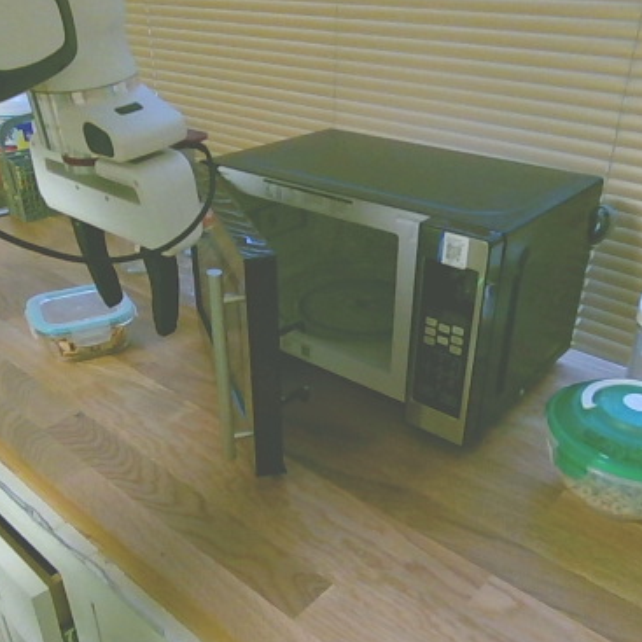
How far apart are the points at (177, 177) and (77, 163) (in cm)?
9.0
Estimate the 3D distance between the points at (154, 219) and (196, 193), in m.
0.040
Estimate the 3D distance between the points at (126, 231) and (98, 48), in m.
0.139
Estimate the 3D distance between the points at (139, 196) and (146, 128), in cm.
5.6
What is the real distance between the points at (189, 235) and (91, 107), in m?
0.116
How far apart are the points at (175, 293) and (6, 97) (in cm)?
21.2
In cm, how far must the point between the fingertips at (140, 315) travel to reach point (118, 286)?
4.4
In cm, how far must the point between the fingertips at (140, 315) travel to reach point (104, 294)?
4.4
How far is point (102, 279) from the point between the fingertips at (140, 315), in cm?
5.1
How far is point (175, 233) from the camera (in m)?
0.542
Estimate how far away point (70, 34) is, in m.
0.470
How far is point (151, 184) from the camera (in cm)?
51.8
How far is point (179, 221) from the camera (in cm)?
54.1
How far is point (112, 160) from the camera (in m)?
0.526
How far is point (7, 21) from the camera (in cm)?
43.5
